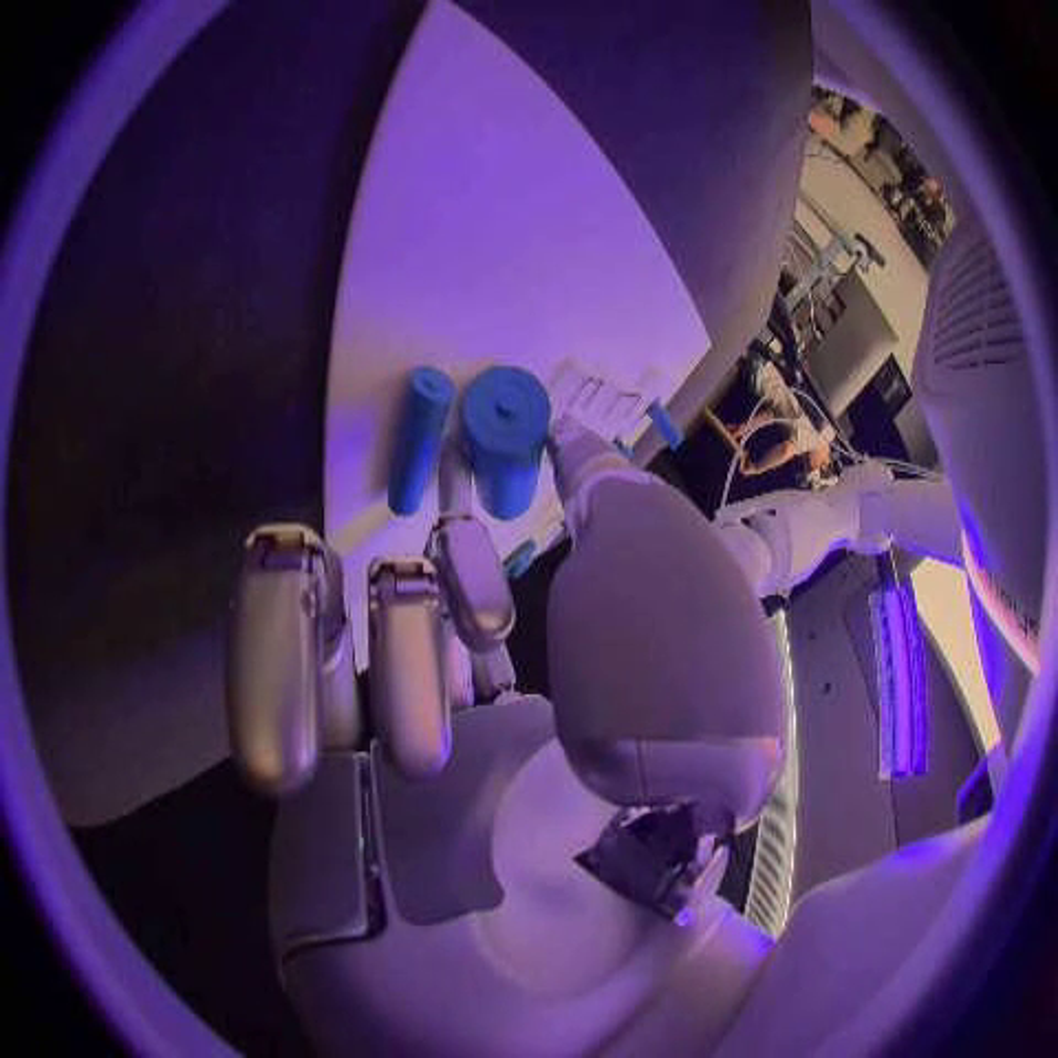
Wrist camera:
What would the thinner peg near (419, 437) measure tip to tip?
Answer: A ruler laid along the thinner peg near (419, 437) would read about 0.051 m.
